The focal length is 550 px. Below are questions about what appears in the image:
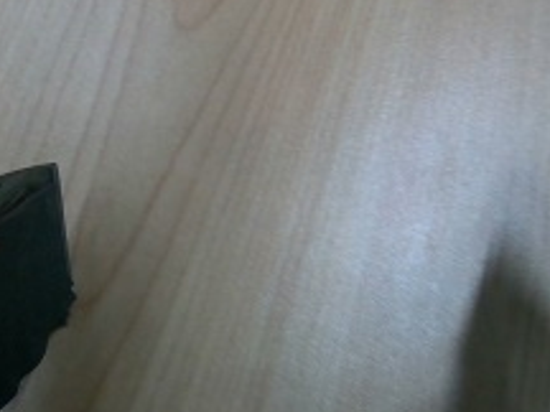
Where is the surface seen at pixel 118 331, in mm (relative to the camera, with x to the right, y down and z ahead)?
(-27, 21, 96)

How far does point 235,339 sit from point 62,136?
5.0 centimetres

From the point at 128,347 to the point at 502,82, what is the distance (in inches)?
3.64

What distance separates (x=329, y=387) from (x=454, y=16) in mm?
84

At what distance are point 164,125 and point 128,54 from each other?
0.057ft

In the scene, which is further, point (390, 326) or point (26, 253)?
point (390, 326)

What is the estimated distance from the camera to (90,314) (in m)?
0.10

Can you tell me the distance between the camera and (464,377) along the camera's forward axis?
100 mm

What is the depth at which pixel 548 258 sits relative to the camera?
0.11 metres

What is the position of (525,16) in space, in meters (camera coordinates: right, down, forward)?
(0.058, -0.043, 0.123)

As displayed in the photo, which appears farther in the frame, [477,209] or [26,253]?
[477,209]

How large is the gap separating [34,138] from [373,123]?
0.216 ft

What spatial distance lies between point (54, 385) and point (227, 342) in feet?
0.10

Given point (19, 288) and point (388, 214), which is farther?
point (388, 214)

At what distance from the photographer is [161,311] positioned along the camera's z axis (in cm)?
9.7

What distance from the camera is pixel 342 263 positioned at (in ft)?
0.34

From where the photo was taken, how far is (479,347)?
10.1cm

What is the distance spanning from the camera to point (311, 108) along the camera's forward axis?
111 mm

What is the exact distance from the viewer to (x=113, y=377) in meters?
0.09

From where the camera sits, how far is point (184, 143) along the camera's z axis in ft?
0.35

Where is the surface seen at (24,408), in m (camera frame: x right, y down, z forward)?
(-0.040, 0.033, 0.091)
